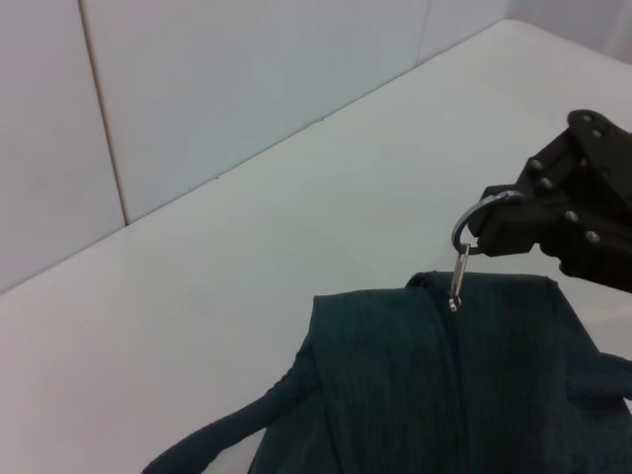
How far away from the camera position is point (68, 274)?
17.54 inches

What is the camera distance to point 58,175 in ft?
1.336

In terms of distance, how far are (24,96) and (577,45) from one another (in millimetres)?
668

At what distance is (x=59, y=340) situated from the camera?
40.5cm

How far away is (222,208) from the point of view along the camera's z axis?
1.668 ft

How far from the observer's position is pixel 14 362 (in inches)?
15.40

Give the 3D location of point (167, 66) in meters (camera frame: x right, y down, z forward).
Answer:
(-0.099, -0.121, 0.423)

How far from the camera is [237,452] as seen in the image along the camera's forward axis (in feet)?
1.167

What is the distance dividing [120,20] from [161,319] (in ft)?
0.651

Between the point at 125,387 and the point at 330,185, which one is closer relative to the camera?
the point at 125,387

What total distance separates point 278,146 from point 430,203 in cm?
15.3

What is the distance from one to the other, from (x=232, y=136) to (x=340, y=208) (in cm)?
11.2

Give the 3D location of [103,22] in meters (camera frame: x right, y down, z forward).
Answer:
(-0.125, -0.132, 0.368)

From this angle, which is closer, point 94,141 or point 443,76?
point 94,141

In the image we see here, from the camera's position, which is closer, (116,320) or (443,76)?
(116,320)

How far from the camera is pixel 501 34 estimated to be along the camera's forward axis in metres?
0.768

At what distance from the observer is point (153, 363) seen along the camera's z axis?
39.8 cm
